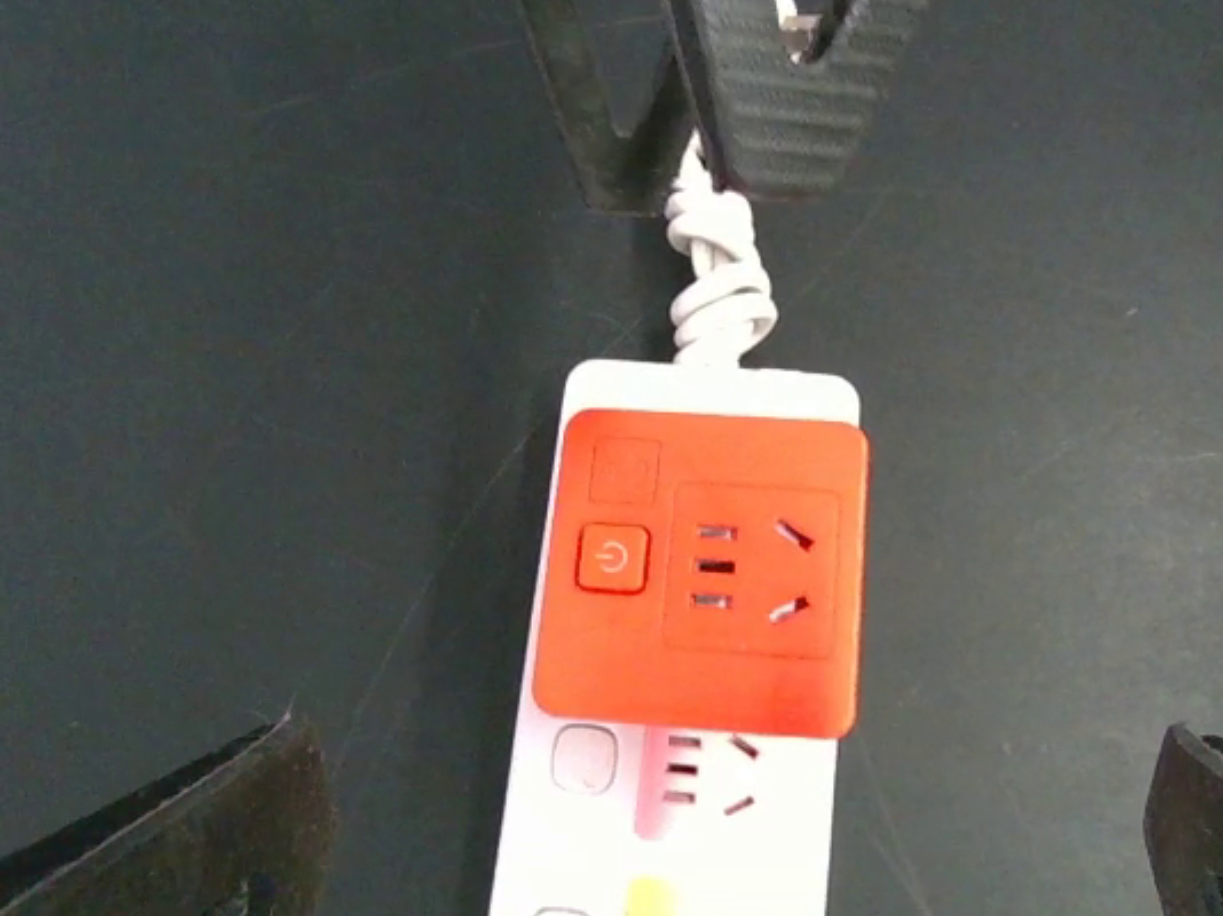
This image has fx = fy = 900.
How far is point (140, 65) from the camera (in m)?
0.31
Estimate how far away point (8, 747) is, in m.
0.25
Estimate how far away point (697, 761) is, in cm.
21.4
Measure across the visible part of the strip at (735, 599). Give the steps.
Actual span ≈ 6.0 cm
Edges: (539, 571), (861, 618)
Span in pixels = √((861 - 539)² + (618 - 571)²) = 325 px
